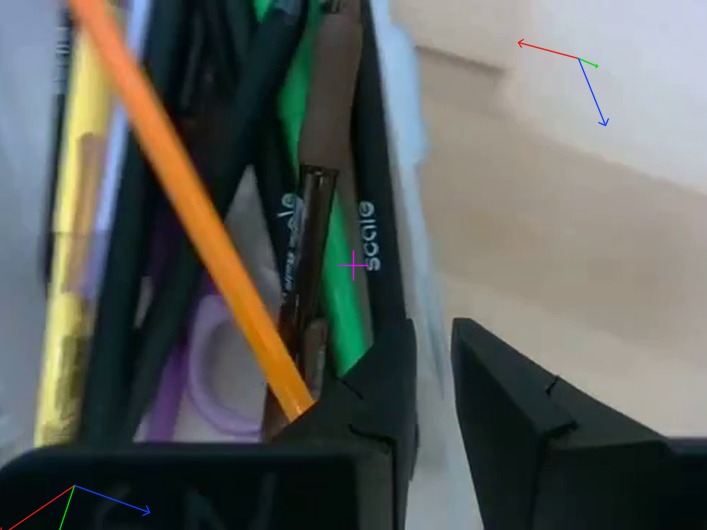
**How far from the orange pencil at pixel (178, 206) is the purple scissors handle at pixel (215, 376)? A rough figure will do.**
5 cm

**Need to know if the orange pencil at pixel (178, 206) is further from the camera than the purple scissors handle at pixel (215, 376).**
no

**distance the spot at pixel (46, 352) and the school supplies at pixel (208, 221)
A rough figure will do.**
7 cm

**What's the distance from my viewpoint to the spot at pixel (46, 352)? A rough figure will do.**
14 cm

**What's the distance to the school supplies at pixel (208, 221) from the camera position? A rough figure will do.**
12 cm

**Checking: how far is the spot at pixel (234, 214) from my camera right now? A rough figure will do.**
14 cm

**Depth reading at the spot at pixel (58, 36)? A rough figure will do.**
15 cm

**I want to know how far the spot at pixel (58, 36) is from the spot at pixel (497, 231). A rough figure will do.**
14 cm

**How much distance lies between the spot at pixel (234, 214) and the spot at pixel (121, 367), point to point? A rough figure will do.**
5 cm

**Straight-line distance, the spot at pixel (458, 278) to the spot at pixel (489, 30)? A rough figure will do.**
7 cm

